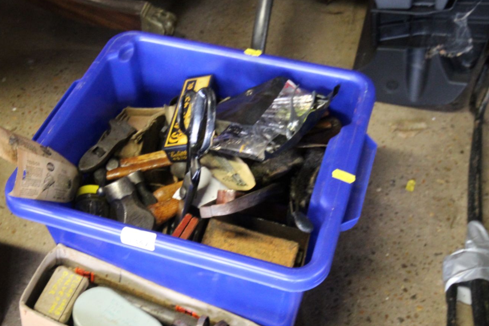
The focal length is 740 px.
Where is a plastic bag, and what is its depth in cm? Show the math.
Location: (267, 118)
Edge pixels: (210, 146), (336, 91)
Size in pixels = sqrt((336 - 210)**2 + (146 - 91)**2) = 137 px
True size ~ 19.3 cm
Distance = focal length * true size / size in pixels = 740 * 19.3 / 137 = 104.2 cm
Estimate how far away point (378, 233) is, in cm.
122.2
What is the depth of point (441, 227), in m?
1.221
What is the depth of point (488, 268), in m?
1.123
